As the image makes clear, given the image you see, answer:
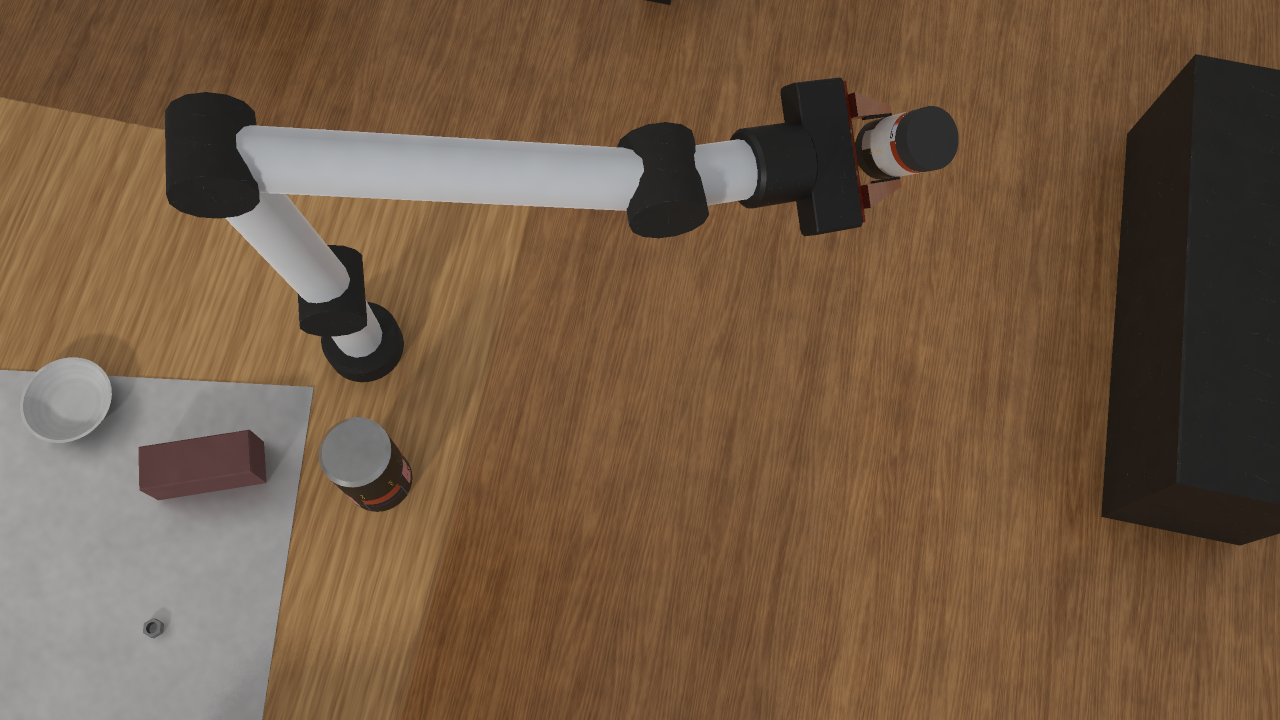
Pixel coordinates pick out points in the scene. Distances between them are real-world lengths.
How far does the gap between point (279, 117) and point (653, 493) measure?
3.617 feet

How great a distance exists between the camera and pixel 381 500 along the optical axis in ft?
3.46

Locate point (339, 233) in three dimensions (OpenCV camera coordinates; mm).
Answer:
(-330, -139, 1198)

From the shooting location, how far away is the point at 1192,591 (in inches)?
78.34

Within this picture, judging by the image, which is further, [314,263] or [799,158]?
[314,263]

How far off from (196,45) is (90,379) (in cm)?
141.9

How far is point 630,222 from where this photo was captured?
2.671ft

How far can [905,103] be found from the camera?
231.2 cm

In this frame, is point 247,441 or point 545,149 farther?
point 247,441

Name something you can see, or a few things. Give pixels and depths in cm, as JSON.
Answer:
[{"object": "block", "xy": [201, 465], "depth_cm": 105.7}, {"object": "bottle", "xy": [907, 143], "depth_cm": 85.4}]

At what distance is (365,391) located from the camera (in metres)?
1.14

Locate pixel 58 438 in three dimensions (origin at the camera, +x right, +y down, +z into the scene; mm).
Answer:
(-585, 79, 1097)

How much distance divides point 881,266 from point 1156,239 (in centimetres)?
50.4

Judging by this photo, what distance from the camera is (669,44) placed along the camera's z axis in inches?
92.31

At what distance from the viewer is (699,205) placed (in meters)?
0.81

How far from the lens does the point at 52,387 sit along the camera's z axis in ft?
3.69

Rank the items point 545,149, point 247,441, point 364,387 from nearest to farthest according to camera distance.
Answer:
point 545,149, point 247,441, point 364,387

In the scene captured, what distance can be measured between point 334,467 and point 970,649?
53.44 inches
